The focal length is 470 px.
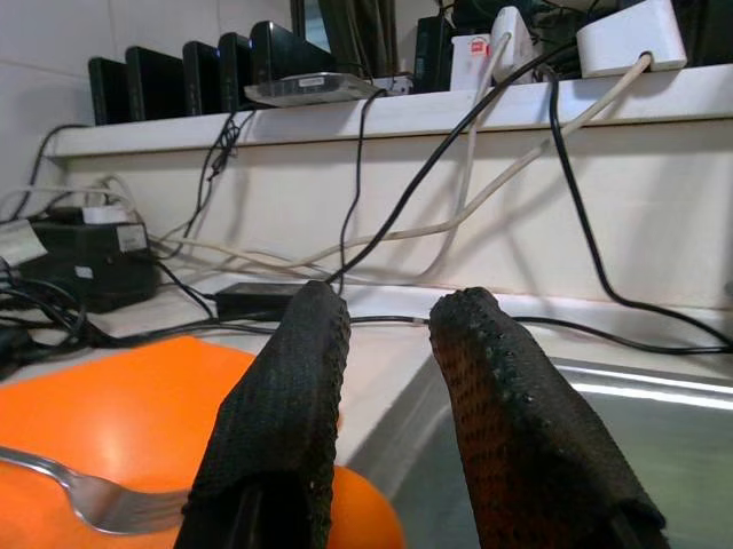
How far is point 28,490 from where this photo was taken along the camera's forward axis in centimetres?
20.0

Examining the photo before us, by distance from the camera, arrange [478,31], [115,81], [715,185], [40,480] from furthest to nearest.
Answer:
1. [115,81]
2. [478,31]
3. [715,185]
4. [40,480]

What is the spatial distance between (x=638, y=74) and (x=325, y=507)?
0.389 m

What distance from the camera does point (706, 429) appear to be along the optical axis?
1.093ft

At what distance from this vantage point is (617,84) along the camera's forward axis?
337mm

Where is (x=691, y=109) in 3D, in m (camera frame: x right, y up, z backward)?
(0.258, 0.127, -0.360)

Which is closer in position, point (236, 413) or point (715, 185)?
point (236, 413)

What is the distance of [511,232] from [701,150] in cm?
17.1

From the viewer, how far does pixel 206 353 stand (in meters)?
0.272

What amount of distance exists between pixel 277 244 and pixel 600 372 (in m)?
0.387

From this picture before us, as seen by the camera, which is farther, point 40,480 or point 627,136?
point 627,136

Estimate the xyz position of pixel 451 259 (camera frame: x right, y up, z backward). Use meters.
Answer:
(0.093, 0.011, -0.499)

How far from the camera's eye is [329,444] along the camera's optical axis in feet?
0.216

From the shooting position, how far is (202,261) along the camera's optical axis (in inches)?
24.84

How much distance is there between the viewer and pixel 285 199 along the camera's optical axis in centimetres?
56.8

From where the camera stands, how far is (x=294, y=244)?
0.568m

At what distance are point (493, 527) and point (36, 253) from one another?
658mm

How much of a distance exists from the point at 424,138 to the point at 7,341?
43.9 cm

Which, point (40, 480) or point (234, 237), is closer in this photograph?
point (40, 480)

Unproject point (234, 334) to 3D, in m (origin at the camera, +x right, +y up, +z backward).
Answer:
(-0.144, -0.071, -0.495)

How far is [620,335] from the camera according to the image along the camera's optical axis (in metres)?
0.425

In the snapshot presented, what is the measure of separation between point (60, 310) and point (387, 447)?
1.314 feet

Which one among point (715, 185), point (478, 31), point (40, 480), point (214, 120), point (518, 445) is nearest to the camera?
point (518, 445)
